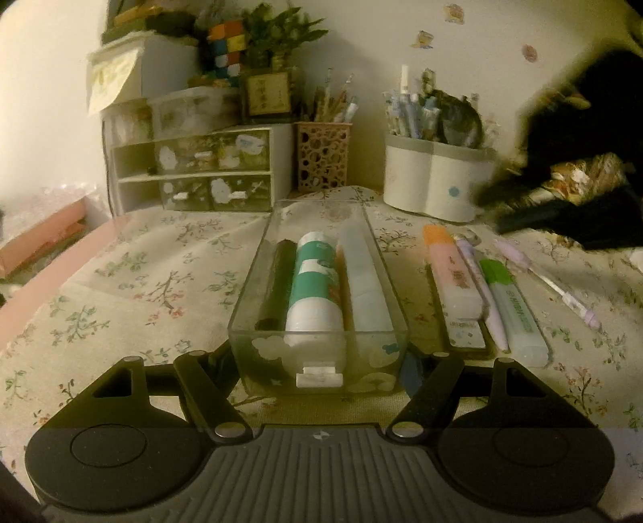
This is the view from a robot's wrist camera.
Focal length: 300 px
Question: What depth would a depth sensor at the camera report for the spot at <320, 174>? Answer in a sentence.
Answer: From the look of it, the spot at <320, 174> is 39.1 cm from the camera.

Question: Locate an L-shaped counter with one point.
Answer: There isn't an L-shaped counter in this view.

Question: i need the depth for the flowered tablecloth at <133, 290>
Answer in a sentence.
Answer: Measured from the camera, the flowered tablecloth at <133, 290> is 19.6 cm away.

Question: How far off is the spot at <372, 210> from whoever took this picture? Answer in a sentence.
Answer: The scene depth at the spot at <372, 210> is 34.3 cm.

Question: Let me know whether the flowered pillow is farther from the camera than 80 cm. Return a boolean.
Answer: I can't spot any flowered pillow.

